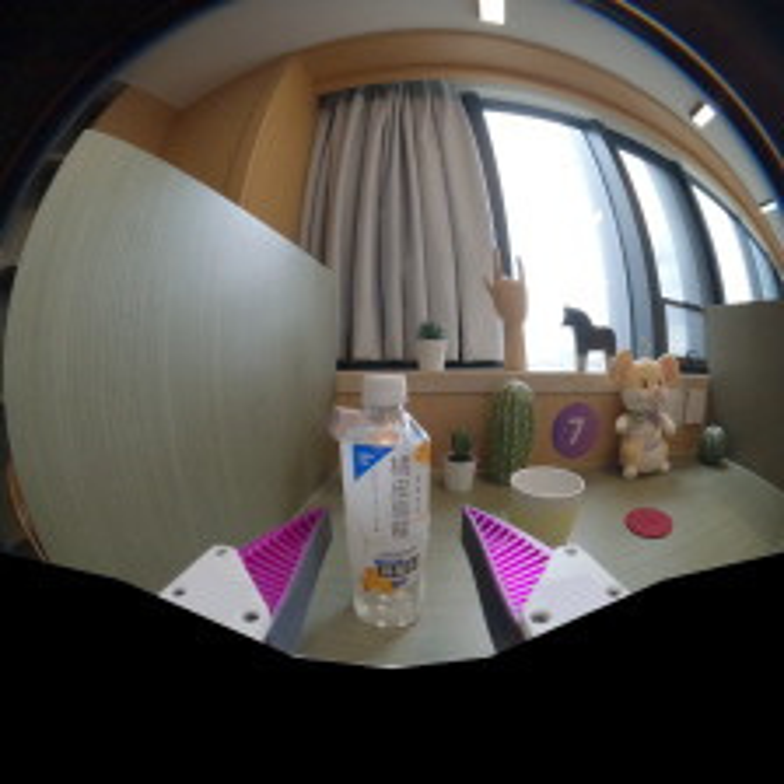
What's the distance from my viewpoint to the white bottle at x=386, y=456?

0.184 m.

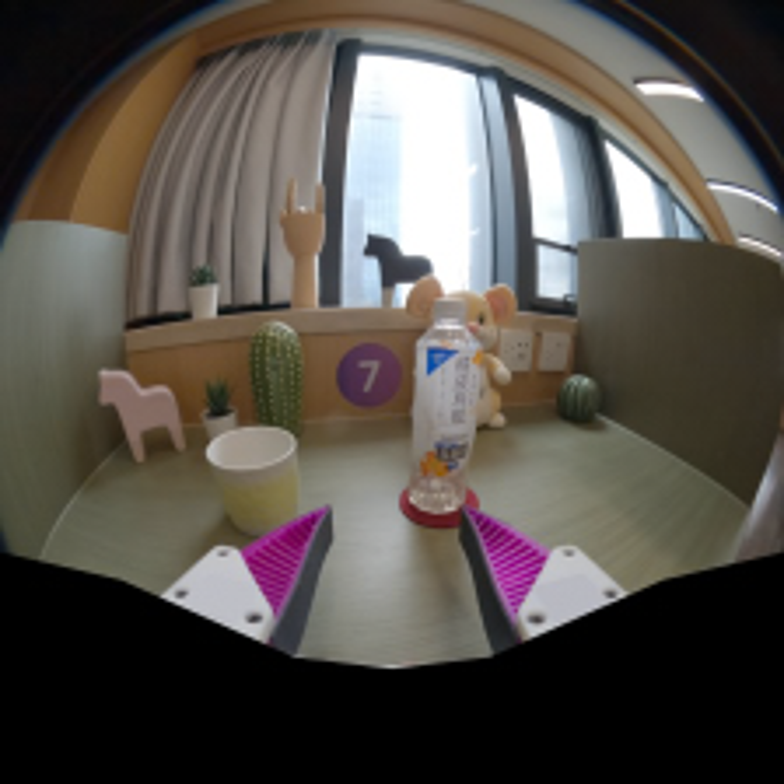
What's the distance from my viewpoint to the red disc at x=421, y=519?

0.294 m.

